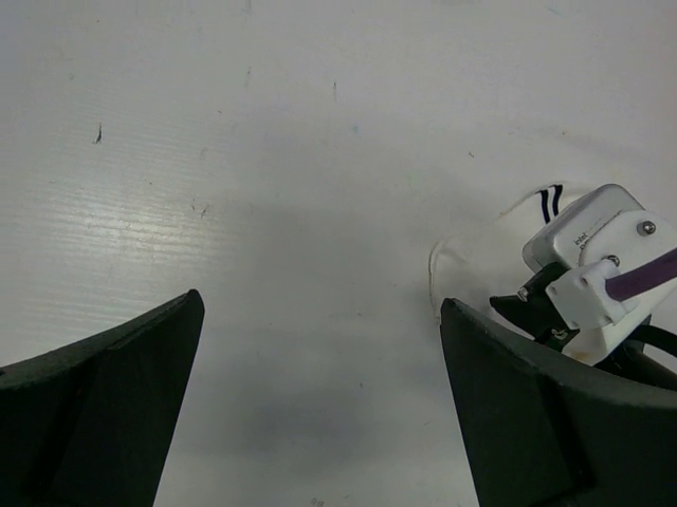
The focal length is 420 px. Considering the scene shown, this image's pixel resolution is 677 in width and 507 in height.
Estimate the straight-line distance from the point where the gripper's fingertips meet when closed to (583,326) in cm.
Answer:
9.7

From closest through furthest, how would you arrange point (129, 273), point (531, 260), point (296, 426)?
point (531, 260)
point (129, 273)
point (296, 426)

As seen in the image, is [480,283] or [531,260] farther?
[480,283]

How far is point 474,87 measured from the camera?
35.3 cm

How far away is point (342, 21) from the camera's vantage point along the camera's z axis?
0.318m

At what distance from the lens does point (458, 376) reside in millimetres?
126

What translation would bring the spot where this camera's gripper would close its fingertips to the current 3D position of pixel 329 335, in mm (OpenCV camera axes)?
(1, 39, 146)

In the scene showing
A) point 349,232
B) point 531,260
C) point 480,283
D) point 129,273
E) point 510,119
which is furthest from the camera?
point 510,119

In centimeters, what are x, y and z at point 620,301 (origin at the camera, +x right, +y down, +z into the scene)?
(9.7, 1.6, 14.1)

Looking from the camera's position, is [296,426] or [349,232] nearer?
[296,426]

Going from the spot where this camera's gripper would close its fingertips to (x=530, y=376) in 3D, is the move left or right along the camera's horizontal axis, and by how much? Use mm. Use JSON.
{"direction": "right", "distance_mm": 44}

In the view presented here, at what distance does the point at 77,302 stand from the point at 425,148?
27.0 centimetres

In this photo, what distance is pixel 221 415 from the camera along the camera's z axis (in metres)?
0.268

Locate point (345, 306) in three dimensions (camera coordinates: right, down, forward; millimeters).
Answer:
(6, 37, 301)

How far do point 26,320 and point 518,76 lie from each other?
419mm

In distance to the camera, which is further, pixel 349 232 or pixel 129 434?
pixel 349 232

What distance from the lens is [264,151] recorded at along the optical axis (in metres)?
0.292

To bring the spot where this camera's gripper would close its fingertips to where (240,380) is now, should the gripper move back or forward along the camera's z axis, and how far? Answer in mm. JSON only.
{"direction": "forward", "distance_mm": 125}

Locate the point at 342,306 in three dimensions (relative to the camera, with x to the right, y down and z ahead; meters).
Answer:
(0.004, 0.037, 0.300)

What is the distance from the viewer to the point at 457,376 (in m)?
0.127

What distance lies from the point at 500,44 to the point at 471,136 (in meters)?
0.096

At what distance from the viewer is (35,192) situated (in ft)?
0.809

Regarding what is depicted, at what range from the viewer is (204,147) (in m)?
0.279

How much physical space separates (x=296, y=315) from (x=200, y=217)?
0.306 feet

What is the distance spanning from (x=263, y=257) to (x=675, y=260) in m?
0.222

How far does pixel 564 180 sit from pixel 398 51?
190 millimetres

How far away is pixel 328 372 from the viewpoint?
293 mm
